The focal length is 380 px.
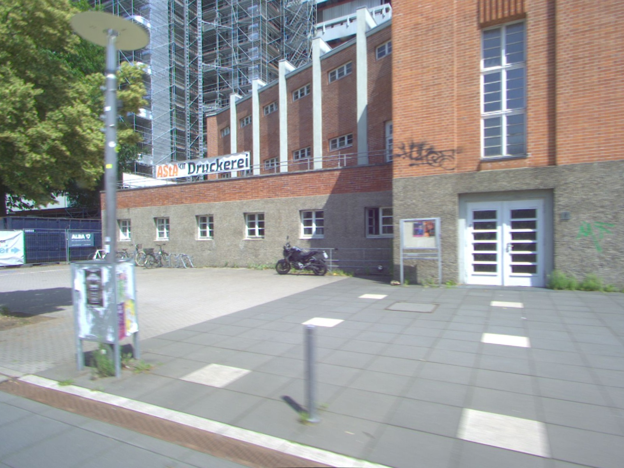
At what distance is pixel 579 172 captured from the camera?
31.0ft

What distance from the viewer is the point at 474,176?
1059 cm

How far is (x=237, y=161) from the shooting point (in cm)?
1844

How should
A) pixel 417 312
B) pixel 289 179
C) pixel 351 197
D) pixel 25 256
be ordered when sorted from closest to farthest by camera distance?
pixel 417 312 → pixel 351 197 → pixel 289 179 → pixel 25 256

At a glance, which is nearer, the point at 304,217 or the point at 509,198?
the point at 509,198

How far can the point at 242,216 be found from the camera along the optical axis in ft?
58.6

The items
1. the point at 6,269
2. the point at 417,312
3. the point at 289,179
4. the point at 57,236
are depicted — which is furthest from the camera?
the point at 57,236

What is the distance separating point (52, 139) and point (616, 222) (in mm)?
12274

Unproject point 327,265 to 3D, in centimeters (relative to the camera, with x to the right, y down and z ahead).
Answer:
(54, 108, 1370)

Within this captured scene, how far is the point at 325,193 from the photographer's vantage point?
15895 mm

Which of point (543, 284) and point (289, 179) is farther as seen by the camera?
point (289, 179)

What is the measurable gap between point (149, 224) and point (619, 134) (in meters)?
19.9

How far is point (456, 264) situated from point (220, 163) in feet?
41.4

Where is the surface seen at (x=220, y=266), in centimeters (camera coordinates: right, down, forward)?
(-437, 151, 1833)

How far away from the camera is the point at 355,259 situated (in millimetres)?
15252

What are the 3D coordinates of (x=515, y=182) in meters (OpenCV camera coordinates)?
(5.40, -1.31, 10.09)

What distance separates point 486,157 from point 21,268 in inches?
836

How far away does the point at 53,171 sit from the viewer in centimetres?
743

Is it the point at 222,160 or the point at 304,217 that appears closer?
the point at 304,217

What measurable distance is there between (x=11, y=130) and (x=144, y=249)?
50.3 feet

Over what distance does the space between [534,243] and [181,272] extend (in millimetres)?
13097

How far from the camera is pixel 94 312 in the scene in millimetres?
4474

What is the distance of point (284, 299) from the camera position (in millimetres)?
9286
